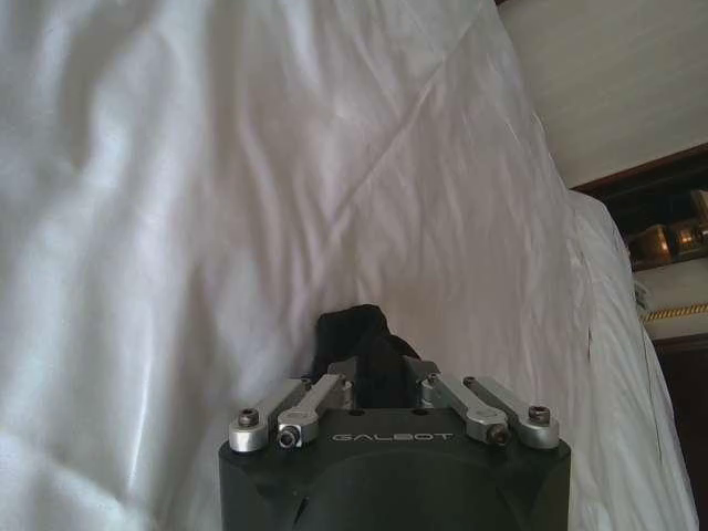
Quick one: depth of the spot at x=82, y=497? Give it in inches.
6.4 in
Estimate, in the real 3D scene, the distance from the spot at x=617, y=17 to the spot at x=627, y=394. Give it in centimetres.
276.1 cm
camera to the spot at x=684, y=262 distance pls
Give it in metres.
2.372 m
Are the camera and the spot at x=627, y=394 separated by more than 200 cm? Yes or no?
no
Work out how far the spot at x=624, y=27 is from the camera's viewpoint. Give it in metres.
2.756 m
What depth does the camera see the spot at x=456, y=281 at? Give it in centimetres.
51.2 cm
